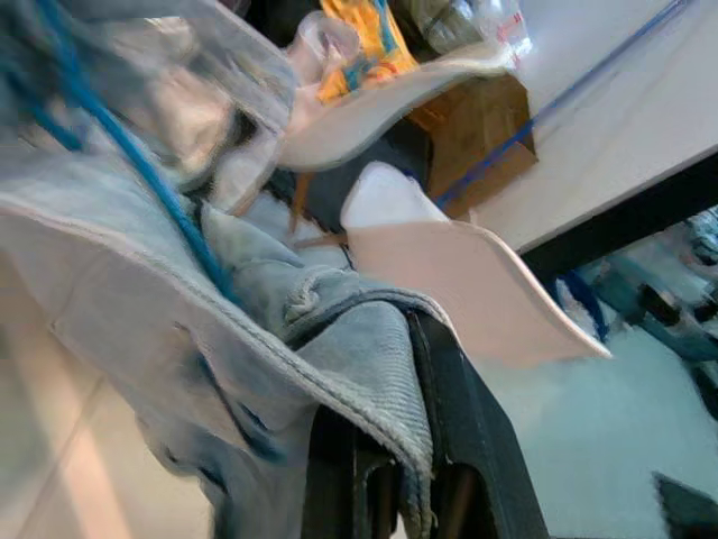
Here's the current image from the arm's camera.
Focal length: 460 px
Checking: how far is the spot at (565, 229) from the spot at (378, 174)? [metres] Straight line: 0.54 metres.
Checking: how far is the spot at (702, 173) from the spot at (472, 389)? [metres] Straight line: 1.12 metres.
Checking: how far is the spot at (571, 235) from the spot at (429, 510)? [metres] Straight line: 1.20 metres.
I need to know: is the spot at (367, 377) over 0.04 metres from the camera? yes
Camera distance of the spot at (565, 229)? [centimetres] 113 centimetres from the camera.
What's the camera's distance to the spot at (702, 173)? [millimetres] It's roughly 929 millimetres from the lens.
